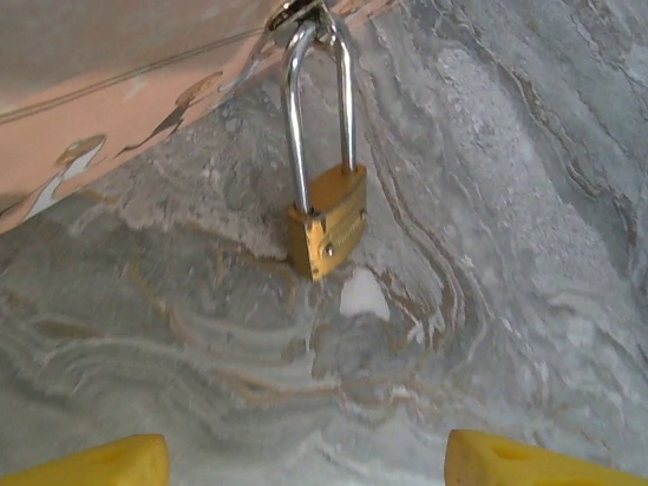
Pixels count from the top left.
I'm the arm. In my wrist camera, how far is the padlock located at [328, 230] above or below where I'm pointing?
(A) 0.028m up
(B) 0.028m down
(A)
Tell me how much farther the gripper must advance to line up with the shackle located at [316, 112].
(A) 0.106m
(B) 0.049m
(A)
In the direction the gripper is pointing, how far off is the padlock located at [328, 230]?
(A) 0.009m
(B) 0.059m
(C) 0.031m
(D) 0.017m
(B)
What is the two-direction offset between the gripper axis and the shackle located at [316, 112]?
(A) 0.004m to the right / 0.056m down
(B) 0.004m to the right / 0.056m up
(B)
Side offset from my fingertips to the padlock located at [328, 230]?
0.007m to the right
